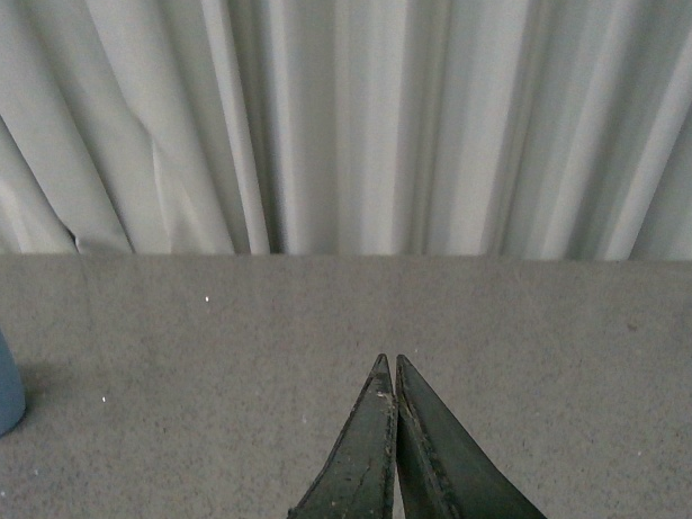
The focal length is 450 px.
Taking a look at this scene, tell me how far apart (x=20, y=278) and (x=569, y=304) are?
739 mm

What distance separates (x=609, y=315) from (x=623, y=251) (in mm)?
180

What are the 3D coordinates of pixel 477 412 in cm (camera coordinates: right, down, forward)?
(12.6, 14.7, 42.6)

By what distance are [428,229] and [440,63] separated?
0.245 meters

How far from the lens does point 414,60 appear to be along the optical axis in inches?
21.18

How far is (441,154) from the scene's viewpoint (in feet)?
2.120

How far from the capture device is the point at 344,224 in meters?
0.705

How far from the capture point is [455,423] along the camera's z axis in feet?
0.255

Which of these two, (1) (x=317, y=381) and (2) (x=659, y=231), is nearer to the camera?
(1) (x=317, y=381)

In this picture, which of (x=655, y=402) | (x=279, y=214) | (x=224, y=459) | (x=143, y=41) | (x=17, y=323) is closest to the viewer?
(x=224, y=459)

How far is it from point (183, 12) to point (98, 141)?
212 mm

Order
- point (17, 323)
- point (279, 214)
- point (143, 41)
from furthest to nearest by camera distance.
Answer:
point (279, 214)
point (17, 323)
point (143, 41)

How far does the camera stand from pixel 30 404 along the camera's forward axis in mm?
430

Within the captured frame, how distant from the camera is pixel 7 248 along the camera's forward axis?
68.2cm

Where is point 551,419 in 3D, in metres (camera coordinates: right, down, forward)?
(0.194, 0.151, 0.419)

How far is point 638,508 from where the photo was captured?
348 mm

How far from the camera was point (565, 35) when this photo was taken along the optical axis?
55.0 centimetres

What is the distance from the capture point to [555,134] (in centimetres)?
60.2

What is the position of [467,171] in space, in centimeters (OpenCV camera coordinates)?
(16.8, -12.2, 62.3)

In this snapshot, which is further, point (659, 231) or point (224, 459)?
point (659, 231)

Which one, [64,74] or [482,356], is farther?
[64,74]

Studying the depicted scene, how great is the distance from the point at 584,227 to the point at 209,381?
582mm

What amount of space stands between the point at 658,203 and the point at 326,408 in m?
0.577
